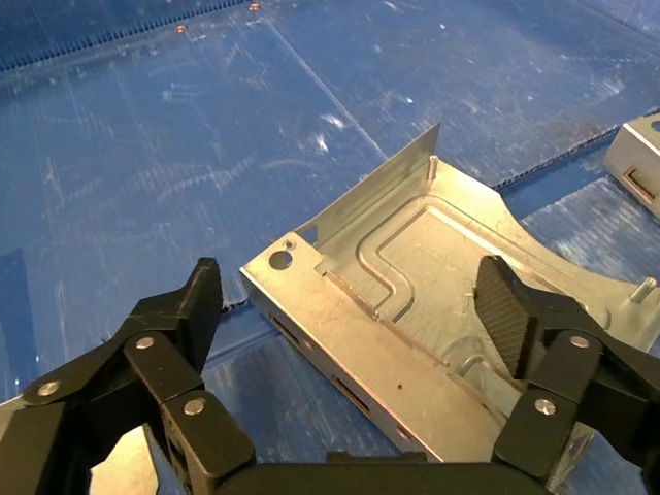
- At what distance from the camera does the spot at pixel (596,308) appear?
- Approximately 16.2 cm.
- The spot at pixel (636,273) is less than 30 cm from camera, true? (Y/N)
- Y
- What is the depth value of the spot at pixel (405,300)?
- Close to 16.5 cm.
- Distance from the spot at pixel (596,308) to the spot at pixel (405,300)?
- I get 6.8 cm.
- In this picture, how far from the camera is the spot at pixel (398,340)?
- The spot at pixel (398,340) sits about 14.0 cm away.
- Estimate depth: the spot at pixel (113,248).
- 18.9 cm or so.
